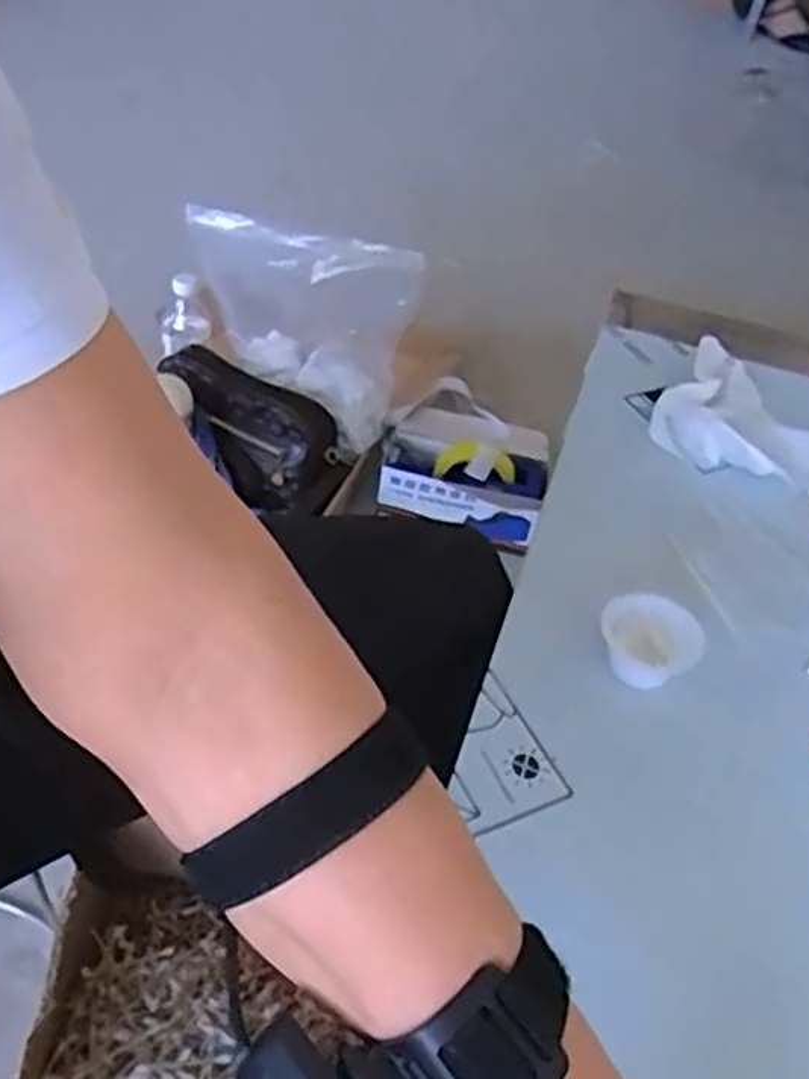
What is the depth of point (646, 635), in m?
0.495
